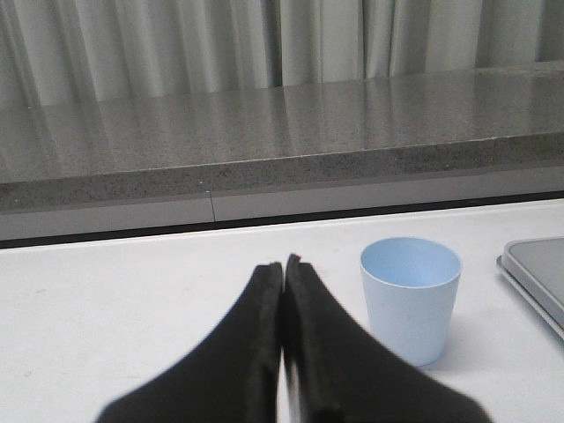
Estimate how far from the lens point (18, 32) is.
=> In this image, the depth of point (18, 32) is roughly 1.089 metres.
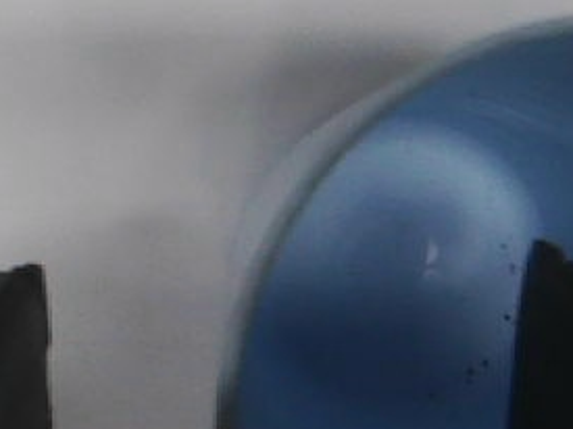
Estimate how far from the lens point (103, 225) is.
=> In this image, the depth of point (103, 225) is roughly 0.168 metres.
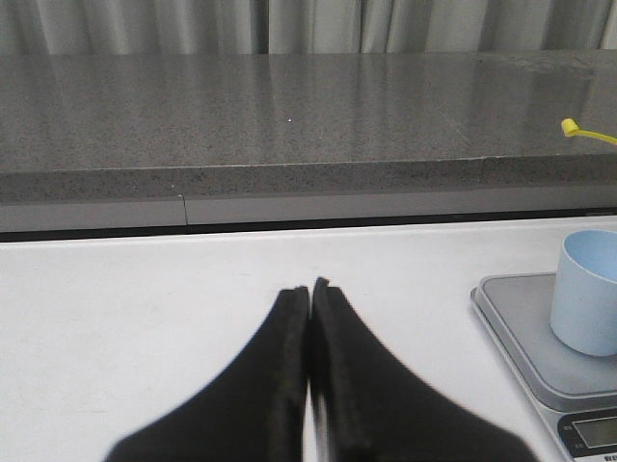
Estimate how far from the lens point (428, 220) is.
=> In this image, the depth of point (428, 220) is roughly 0.636 metres.
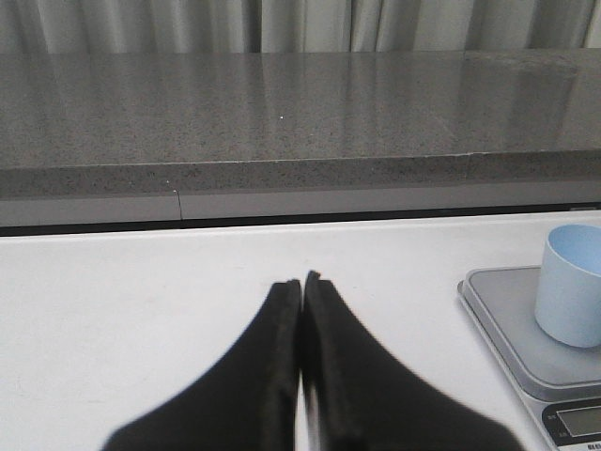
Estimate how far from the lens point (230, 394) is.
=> In this image, the depth of point (230, 394) is roughly 0.069 metres.
